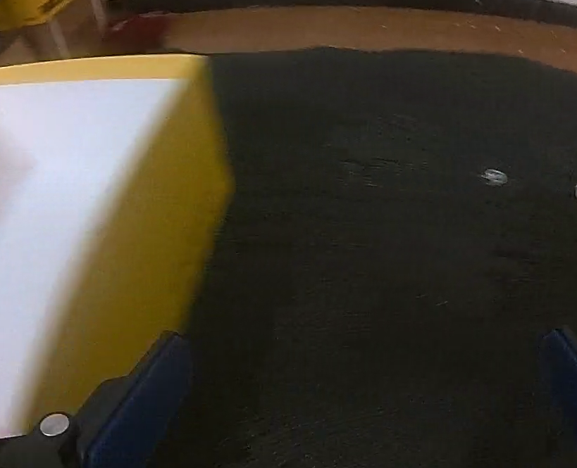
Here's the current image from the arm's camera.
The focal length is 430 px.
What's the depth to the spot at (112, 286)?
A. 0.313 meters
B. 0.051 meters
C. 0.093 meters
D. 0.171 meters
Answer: D.
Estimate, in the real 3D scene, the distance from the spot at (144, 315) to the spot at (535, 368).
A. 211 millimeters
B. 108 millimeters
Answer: A.
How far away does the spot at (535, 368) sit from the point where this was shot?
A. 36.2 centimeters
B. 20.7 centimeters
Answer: B.
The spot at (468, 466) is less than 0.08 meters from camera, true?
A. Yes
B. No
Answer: B.
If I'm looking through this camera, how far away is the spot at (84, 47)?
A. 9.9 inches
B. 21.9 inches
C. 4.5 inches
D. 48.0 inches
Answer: D.
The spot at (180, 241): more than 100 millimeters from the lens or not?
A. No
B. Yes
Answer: B.
